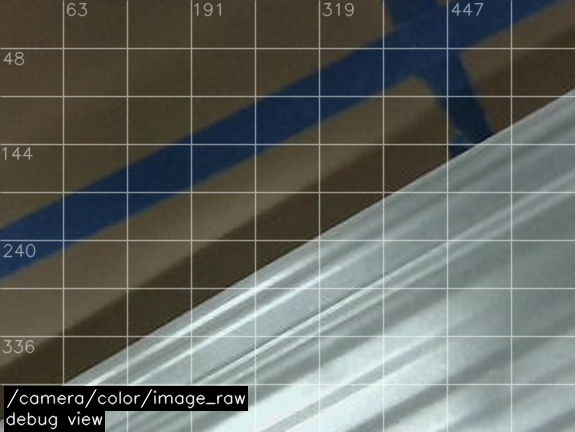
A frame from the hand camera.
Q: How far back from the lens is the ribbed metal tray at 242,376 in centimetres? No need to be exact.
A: Maybe 18 centimetres.
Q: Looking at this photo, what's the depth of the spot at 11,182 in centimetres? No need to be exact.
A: Somewhere near 18 centimetres.
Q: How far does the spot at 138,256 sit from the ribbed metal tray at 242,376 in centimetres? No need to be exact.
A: Looks like 3 centimetres.
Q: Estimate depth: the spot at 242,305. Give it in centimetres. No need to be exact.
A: Around 18 centimetres.
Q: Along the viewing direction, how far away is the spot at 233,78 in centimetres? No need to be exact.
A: Maybe 17 centimetres.
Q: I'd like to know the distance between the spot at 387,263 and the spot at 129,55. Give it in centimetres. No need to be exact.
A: The distance is about 7 centimetres.
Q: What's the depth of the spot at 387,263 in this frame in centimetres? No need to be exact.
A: Maybe 18 centimetres.
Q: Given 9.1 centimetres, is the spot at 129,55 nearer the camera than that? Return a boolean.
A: False
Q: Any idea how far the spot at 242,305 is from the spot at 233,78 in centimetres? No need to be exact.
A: That's roughly 5 centimetres.
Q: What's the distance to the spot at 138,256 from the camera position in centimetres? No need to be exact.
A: I'd estimate 18 centimetres.
